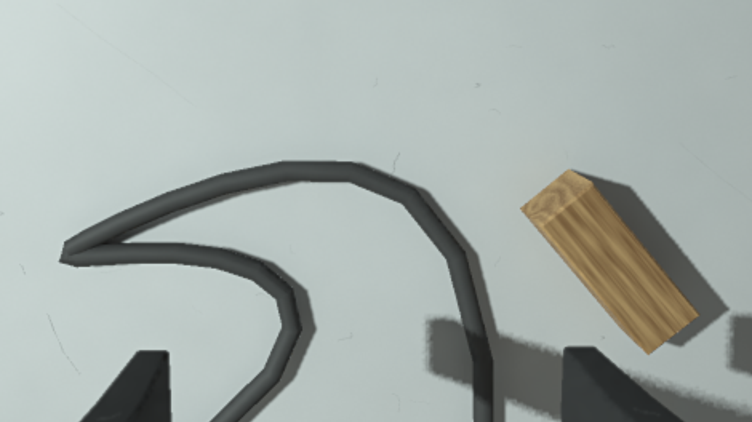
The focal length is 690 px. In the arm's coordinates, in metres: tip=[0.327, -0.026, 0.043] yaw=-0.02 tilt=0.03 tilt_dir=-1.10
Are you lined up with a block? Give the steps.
Block: at (610, 261)
Where the gripper would land: (344, 263)
Offset right in the picture ≈ 0.073 m
Offset up in the picture ≈ 0.006 m
Picture right, in the arm's axes = (cos(yaw), sin(yaw)) = (cos(-0.02), sin(-0.02)) = (1.000, -0.020)
Picture up, in the arm's axes = (-sin(yaw), cos(yaw)) = (0.020, 1.000)
Move = offset right × picture right + offset up × picture up = 0.073 × (1.000, -0.020) + 0.006 × (0.020, 1.000) = (0.073, 0.005) m
Goal = tip + move = (0.327, -0.026) + (0.073, 0.005) = (0.400, -0.021) m
Length of the move = √(0.073² + 0.005²) = 0.073 m
Lined up (within 0.02 m)? 0.073 ≥ 0.02, so no
